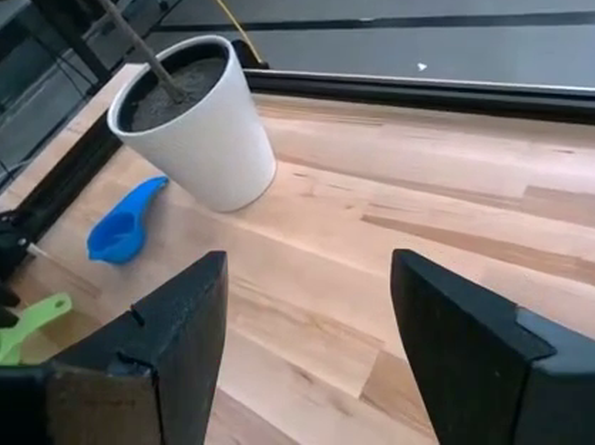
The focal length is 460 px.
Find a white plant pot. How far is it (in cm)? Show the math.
Position in the image: (209, 147)
Endpoints: (164, 172), (245, 81)
Span in pixels = sqrt((245 - 164)^2 + (172 - 81)^2) = 122 px
Real span ≈ 11.2 cm
Distance from the camera = focal length * real span / span in pixels = 460 * 11.2 / 122 = 42.2 cm
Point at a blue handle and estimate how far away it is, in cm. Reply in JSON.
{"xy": [117, 232], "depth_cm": 51.3}
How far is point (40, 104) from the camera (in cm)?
355.4
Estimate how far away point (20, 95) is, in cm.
360.4
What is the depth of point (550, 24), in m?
1.780
